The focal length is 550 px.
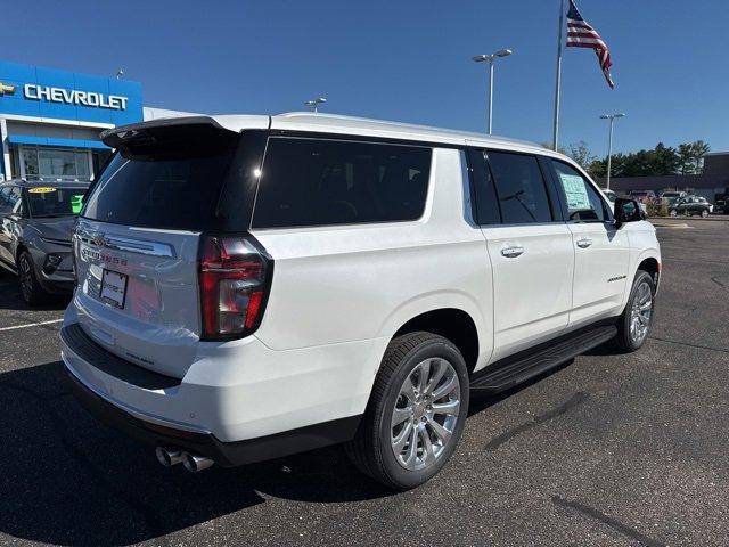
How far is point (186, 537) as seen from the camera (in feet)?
8.38

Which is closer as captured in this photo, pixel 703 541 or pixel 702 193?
pixel 703 541

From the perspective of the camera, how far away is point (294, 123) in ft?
8.30

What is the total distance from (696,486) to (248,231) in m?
2.75

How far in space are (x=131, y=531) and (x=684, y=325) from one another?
6.42 meters

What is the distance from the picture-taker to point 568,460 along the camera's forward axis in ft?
10.7

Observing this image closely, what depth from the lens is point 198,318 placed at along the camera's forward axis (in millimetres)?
2254

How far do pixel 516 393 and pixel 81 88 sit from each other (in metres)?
30.1

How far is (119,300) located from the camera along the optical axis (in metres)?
2.70

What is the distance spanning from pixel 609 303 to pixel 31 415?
180 inches

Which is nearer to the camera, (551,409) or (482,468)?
(482,468)

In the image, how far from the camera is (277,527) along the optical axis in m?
2.63

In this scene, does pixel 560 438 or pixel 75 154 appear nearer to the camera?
pixel 560 438

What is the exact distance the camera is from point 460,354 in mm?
3094

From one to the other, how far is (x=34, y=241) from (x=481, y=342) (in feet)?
20.3

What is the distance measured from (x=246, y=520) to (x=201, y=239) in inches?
56.0

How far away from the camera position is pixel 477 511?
2766mm

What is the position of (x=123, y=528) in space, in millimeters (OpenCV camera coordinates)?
(-1147, 1212, 2609)

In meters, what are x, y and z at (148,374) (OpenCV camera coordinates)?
(-0.98, 0.46, 2.48)

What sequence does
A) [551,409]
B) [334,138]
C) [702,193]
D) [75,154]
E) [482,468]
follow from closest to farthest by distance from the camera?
[334,138], [482,468], [551,409], [75,154], [702,193]

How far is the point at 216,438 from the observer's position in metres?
2.24

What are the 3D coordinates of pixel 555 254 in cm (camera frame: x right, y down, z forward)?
(133, -13, 382)

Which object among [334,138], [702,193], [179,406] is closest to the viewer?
[179,406]
